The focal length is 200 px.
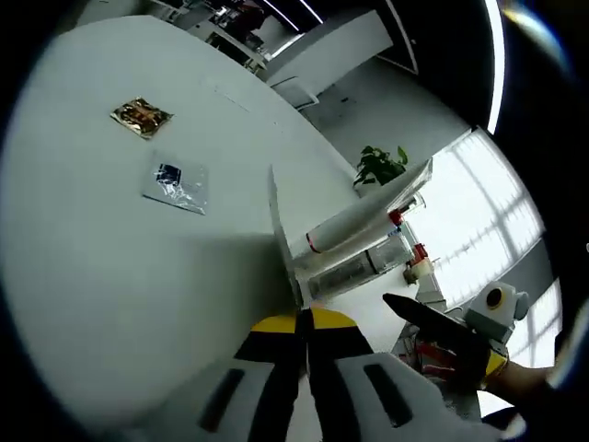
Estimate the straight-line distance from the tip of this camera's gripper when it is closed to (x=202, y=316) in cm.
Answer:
6.8

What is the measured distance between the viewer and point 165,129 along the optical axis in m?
0.165

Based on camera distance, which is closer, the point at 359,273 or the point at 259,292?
the point at 259,292

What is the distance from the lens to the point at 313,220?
34.3 cm

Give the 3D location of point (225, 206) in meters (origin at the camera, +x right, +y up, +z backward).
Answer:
(-0.076, 0.014, -0.190)

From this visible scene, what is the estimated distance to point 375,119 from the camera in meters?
2.552

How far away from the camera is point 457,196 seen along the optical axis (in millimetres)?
1816

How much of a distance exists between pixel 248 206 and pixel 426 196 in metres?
2.532

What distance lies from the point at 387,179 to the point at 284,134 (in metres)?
0.558

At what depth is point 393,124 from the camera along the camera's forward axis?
238.9 centimetres

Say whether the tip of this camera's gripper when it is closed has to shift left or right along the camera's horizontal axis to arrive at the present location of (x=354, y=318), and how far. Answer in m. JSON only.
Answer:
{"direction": "right", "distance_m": 0.090}

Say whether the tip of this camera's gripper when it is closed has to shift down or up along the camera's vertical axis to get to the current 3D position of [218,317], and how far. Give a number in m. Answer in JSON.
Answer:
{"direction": "down", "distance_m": 0.020}

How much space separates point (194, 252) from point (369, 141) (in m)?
2.945

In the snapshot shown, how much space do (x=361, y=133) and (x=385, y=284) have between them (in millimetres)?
2734

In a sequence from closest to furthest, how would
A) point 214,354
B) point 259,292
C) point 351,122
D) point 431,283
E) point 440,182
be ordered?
point 214,354 < point 259,292 < point 431,283 < point 440,182 < point 351,122

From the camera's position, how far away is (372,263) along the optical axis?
0.183 m

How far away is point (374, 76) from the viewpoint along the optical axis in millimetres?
2642

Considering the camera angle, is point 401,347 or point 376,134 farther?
point 376,134

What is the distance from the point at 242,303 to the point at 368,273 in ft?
0.411

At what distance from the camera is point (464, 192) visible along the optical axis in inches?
69.48

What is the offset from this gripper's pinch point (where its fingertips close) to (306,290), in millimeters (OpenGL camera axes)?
(11, -32, -94)

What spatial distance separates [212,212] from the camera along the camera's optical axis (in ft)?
0.564

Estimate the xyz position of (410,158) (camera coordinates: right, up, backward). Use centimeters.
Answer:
(150.9, 83.1, -221.2)

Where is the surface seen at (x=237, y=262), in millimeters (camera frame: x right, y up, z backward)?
(-55, -38, -166)

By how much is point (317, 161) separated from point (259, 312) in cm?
55.2

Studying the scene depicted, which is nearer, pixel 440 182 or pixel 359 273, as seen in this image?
pixel 359 273

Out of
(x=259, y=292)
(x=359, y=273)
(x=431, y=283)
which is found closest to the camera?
(x=259, y=292)
